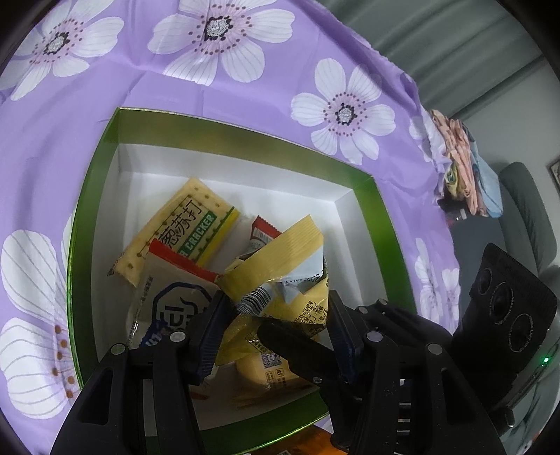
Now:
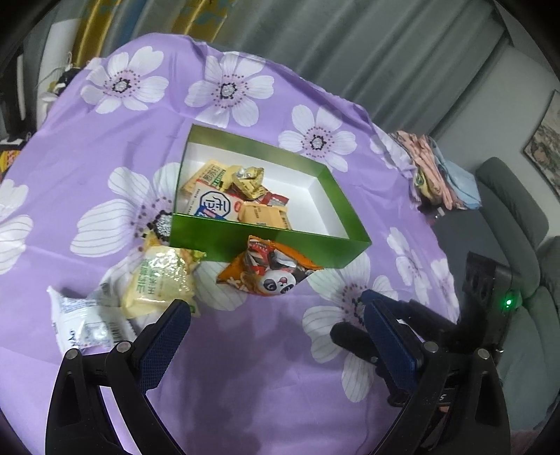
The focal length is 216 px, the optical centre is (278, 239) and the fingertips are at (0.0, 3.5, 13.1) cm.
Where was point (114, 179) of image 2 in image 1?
[6, 269]
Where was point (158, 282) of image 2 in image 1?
out of view
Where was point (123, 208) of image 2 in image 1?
[22, 338]
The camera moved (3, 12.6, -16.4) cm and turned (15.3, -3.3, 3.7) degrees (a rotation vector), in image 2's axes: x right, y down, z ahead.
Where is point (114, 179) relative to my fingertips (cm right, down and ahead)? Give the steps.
In image 1: (6, 269)
Lens distortion: too large to triangulate
Estimated depth: about 21.9 cm
Right of the camera: about -21.8 cm
Down from the camera: about -8.0 cm
From the fingertips = (right, down, depth) - fingertips = (-21.8, -8.0, 21.9) - (0.0, 3.5, 13.1) = (-21.8, -11.5, 8.8) cm
Between the fingers? no
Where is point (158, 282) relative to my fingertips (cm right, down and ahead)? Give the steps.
In image 1: out of view, so can't triangulate
Estimated depth: about 17.0 cm
Right of the camera: about -10.8 cm
Down from the camera: about 3.9 cm
From the fingertips = (right, down, depth) - fingertips = (-10.8, 3.9, 17.0) - (0.0, 3.5, 13.1) = (-10.8, 0.4, 3.9) cm
Between the fingers? no
